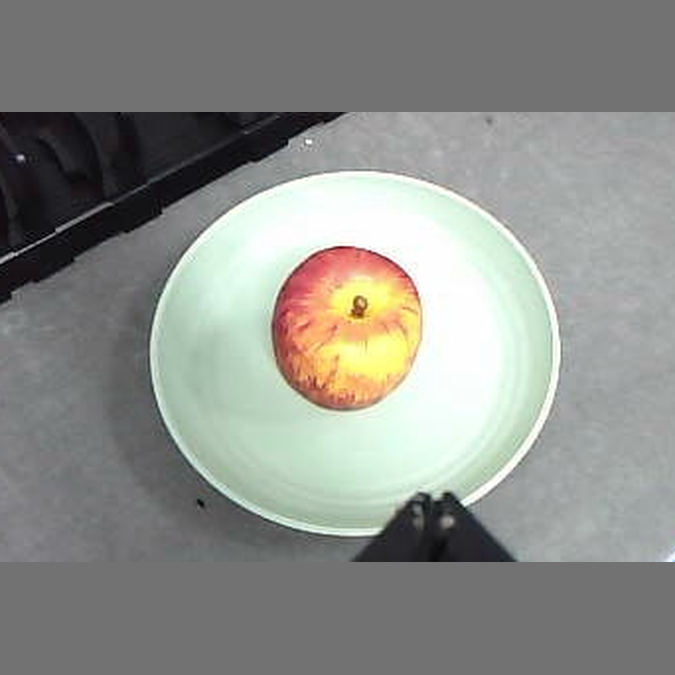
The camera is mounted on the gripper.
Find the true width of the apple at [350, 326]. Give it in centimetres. approx. 6.7cm
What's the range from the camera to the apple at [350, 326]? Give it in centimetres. approx. 39.5cm
